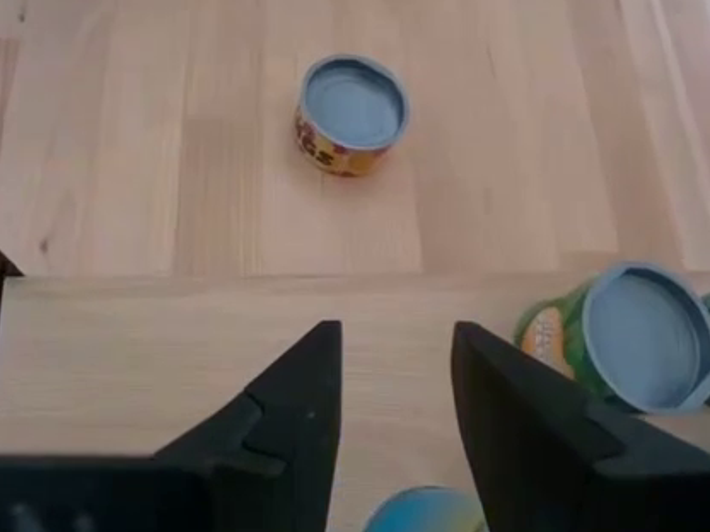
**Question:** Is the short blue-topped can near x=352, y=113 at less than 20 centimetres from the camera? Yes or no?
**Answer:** no

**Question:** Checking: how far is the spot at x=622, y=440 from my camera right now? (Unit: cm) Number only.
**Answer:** 6.3

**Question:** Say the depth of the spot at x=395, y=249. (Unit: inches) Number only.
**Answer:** 12.8

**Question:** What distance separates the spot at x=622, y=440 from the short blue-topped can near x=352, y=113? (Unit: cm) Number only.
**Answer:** 28.0

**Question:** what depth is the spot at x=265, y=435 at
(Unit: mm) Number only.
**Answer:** 63

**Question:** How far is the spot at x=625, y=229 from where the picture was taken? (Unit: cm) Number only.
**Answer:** 37.2

